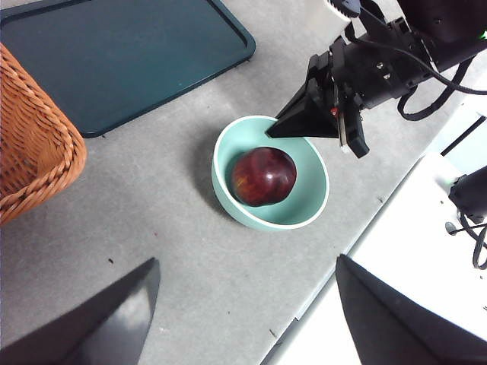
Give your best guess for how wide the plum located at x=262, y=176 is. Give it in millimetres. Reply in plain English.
The span of the plum located at x=262, y=176 from edge to edge is 64 millimetres.

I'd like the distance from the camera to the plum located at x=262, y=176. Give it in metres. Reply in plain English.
In this image, the depth of the plum located at x=262, y=176 is roughly 0.320 metres.

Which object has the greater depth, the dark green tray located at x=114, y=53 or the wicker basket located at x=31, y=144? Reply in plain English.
Ranking the dark green tray located at x=114, y=53 and the wicker basket located at x=31, y=144 by depth, the farther comes out as the dark green tray.

